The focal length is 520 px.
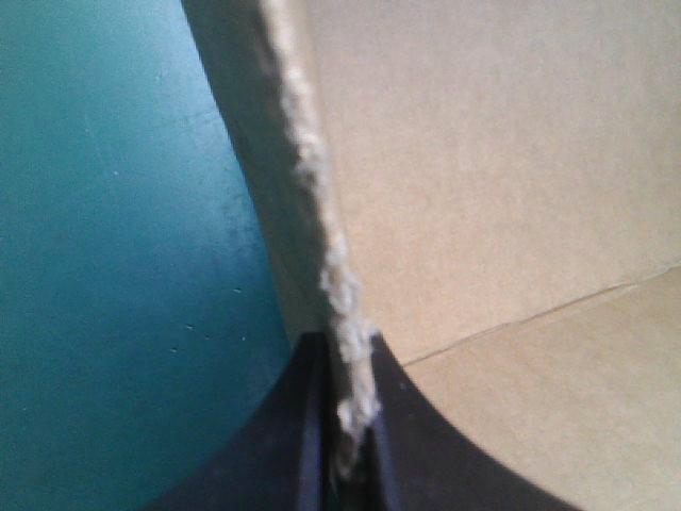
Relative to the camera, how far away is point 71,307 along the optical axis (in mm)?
265

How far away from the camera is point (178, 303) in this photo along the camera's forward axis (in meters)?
0.272

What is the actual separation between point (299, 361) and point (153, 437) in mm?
205

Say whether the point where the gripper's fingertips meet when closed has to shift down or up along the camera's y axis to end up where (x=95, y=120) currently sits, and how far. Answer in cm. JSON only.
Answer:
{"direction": "up", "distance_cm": 8.6}

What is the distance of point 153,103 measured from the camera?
0.895 feet

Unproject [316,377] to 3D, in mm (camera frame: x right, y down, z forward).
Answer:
(-4, 26, 93)

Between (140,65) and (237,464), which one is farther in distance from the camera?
(140,65)

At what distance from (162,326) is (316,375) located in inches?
7.81

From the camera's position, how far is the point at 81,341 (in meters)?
0.265

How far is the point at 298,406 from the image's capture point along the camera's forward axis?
0.084 metres

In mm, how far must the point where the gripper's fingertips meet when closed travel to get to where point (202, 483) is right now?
58

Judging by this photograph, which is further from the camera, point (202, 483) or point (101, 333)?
point (101, 333)

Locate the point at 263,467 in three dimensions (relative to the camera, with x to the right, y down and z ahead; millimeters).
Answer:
(-9, 30, 67)

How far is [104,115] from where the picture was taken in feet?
0.883

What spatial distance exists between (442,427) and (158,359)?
0.223 meters

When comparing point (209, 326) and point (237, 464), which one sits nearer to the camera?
point (237, 464)

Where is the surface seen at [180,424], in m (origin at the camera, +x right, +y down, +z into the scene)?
(-0.079, 0.099, 0.270)

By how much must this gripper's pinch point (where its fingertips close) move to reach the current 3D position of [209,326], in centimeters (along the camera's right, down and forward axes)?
(-6.8, 1.9, 15.4)

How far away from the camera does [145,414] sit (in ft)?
0.879

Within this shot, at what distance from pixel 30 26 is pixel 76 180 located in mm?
81

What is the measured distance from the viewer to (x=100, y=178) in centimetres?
26.8

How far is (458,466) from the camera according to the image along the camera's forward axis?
66 mm

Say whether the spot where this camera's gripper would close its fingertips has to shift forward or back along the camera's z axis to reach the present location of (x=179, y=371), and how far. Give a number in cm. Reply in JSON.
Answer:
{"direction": "forward", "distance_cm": 15.1}
